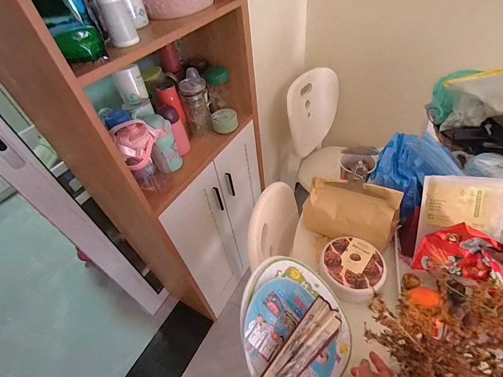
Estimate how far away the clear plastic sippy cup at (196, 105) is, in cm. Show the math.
Edge pixels: (187, 68), (202, 134)
Actual size: about 23.2 cm
Size in the image = sqrt((202 - 187)^2 + (134 - 68)^2) = 68 px
Focal length: about 260 px
Depth = focal length * actual size / size in the image = 260 * 23.2 / 68 = 88.7 cm
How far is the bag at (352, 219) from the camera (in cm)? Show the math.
Edge pixels: (306, 198), (397, 223)
Actual size: about 23.4 cm
Size in the image = sqrt((397 - 306)^2 + (223 - 198)^2) = 94 px
Depth = focal length * actual size / size in the image = 260 * 23.4 / 94 = 64.7 cm
